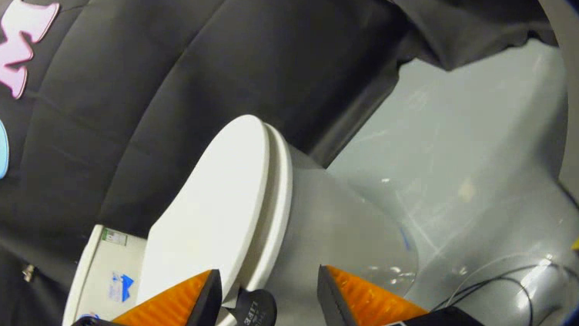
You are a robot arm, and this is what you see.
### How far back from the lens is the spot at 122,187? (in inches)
about 26.9 inches

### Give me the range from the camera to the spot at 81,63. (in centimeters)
about 46.6 centimeters

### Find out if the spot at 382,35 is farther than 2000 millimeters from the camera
no

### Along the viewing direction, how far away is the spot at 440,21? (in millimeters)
about 557 millimeters

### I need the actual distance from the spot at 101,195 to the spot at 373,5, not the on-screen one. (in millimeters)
about 1160 millimeters

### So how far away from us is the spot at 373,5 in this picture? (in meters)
about 0.643 meters

